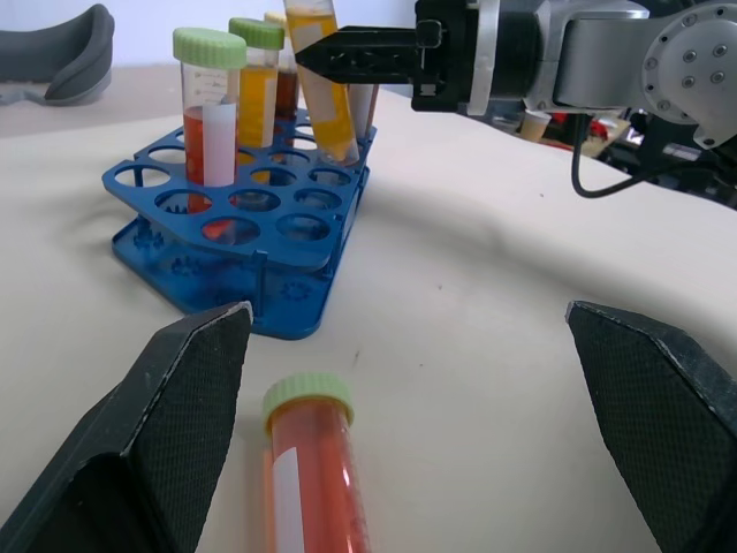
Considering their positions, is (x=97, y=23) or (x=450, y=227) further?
(x=97, y=23)

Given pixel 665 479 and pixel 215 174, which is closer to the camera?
pixel 665 479

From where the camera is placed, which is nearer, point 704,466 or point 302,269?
point 704,466

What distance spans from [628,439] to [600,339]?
19 millimetres

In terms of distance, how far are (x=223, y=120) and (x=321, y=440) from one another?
0.175 m

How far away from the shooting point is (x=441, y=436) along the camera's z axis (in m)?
0.194

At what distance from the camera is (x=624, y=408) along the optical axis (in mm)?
79

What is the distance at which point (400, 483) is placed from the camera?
0.172m

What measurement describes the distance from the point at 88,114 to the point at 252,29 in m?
0.270

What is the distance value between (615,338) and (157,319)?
0.207 m

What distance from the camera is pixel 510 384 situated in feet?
0.747

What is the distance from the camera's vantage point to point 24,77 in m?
0.467

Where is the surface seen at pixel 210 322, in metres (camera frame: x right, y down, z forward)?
(-0.029, 0.008, 0.082)

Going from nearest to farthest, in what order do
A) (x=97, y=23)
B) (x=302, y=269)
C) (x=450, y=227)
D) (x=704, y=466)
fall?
1. (x=704, y=466)
2. (x=302, y=269)
3. (x=450, y=227)
4. (x=97, y=23)

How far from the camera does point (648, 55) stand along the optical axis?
232 mm

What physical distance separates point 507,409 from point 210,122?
20.9cm

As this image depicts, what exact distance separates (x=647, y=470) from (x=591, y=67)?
0.237m

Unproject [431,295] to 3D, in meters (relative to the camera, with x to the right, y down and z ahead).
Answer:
(0.038, 0.011, 0.281)

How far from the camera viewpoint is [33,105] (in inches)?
17.22

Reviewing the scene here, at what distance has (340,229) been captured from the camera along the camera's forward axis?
0.248m

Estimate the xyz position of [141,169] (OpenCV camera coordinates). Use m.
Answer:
(-0.130, -0.062, 0.257)

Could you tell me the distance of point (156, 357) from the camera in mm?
70

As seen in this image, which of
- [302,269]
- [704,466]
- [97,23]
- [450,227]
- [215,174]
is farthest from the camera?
[97,23]
